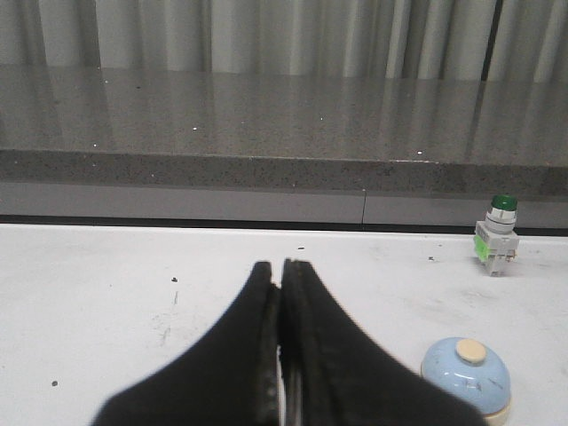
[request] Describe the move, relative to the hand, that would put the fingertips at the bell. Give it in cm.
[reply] 12.2 centimetres to the right, 14.1 centimetres down and 13.0 centimetres forward.
